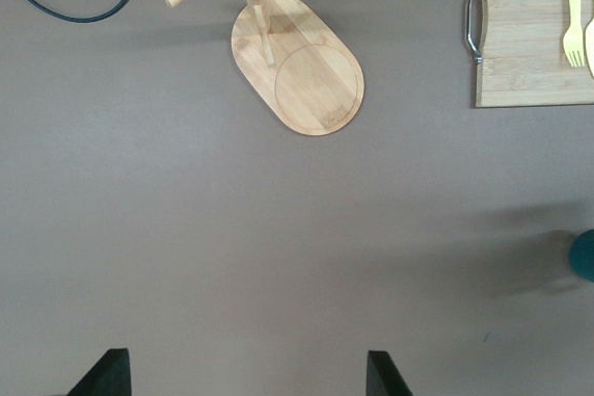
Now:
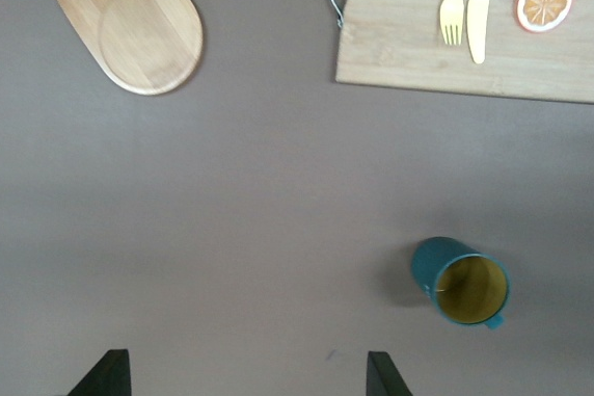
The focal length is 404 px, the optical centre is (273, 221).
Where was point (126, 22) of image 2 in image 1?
[298, 77]
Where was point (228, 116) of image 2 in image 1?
[387, 146]
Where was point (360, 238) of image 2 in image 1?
[505, 234]
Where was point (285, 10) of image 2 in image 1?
[429, 54]
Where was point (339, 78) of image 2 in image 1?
[481, 104]
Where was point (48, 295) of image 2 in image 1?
[235, 318]
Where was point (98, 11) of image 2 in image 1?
[273, 71]
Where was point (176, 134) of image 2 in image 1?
[343, 165]
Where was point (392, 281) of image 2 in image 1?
[534, 267]
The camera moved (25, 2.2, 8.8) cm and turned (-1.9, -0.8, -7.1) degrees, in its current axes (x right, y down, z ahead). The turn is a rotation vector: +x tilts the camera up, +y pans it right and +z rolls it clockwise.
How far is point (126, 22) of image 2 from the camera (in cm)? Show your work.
Same point in image 1: (298, 77)
Lens distortion: small
Corrected for the turn = (298, 77) rotated by (1.9, 0.8, 7.1) degrees = (323, 66)
Parallax in x = 323 - 126 = 197 px
Pixels from centre = 323 - 273 = 50 px
Depth = (focal length * move right - pixels from centre * move ahead) / parallax = (404 * 25 - 50 * 8.8) / 197 = (10100 - 440) / 197 = 9660 / 197 = 49.0 cm
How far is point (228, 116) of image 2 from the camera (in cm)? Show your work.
Same point in image 1: (387, 146)
Lens distortion: small
Corrected for the turn = (387, 146) rotated by (1.9, 0.8, 7.1) degrees = (403, 147)
Parallax in x = 403 - 228 = 175 px
Pixels from centre = 403 - 273 = 130 px
Depth = (focal length * move right - pixels from centre * move ahead) / parallax = (404 * 25 - 130 * 8.8) / 175 = (10100 - 1144) / 175 = 8956 / 175 = 51.2 cm
